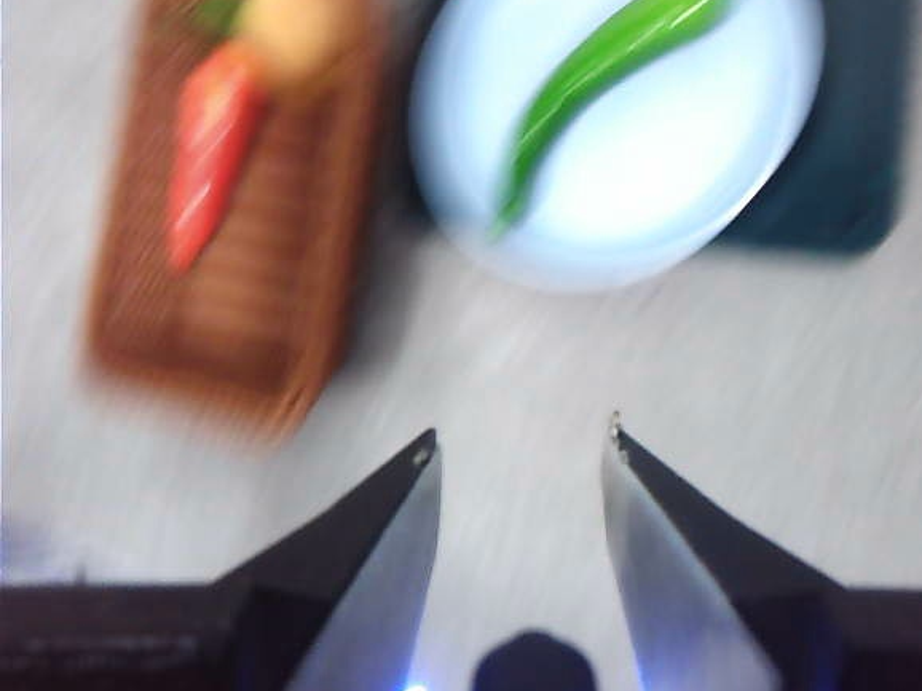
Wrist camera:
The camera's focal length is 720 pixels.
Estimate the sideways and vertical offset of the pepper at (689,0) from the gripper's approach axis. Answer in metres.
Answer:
right 0.076, up 0.084
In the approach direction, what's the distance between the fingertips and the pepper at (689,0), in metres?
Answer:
0.255
